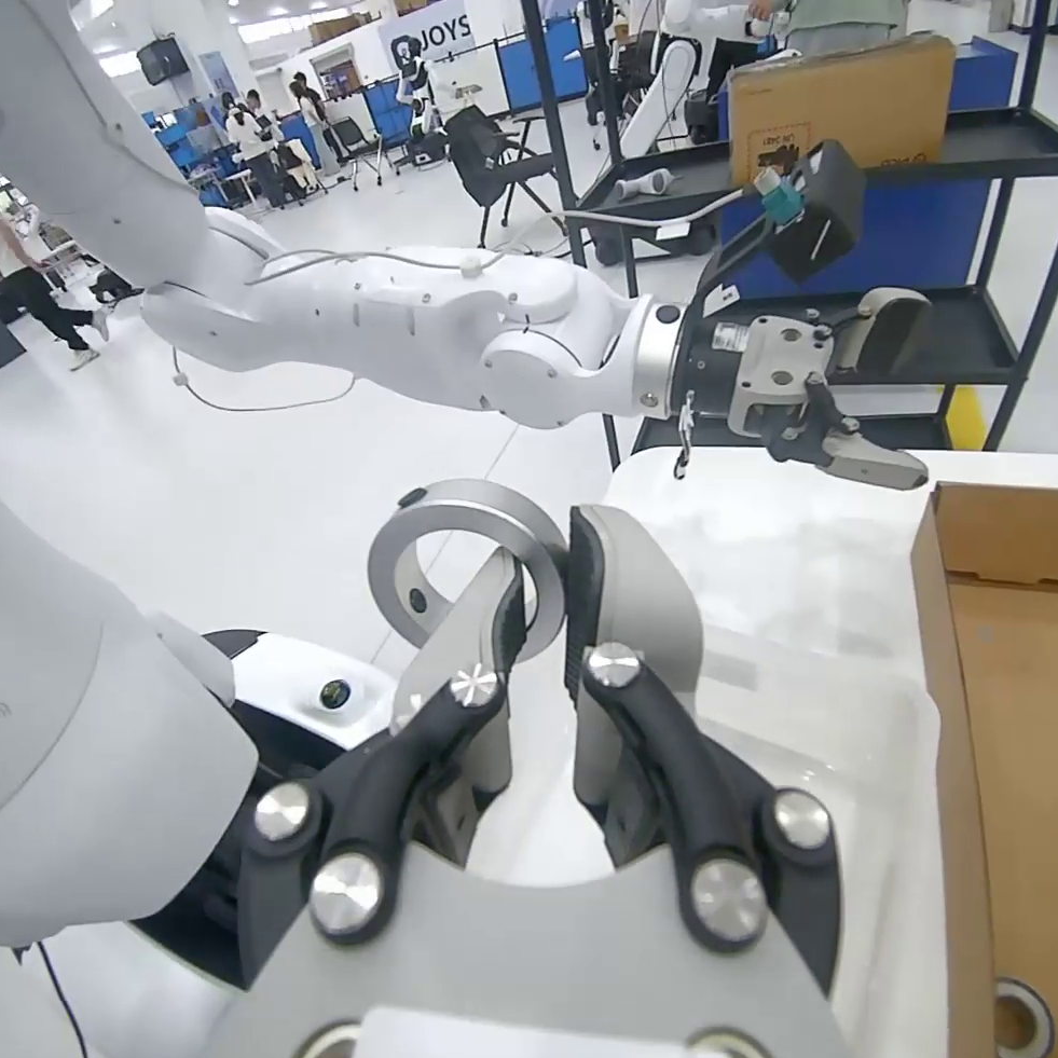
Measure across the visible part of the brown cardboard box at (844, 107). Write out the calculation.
Real size ~ 29.7 cm
Endpoints: (729, 122), (949, 94)
Size in pixels = sqrt((949 - 729)**2 + (122 - 94)**2) = 222 px
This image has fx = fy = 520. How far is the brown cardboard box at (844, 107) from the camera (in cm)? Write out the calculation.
Depth = focal length * real size / size in pixels = 520 * 29.7 / 222 = 69.6 cm
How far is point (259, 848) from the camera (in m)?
0.066
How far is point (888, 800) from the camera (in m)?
0.287
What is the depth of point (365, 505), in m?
1.770
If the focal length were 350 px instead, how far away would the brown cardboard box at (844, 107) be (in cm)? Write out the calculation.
Depth = focal length * real size / size in pixels = 350 * 29.7 / 222 = 46.8 cm
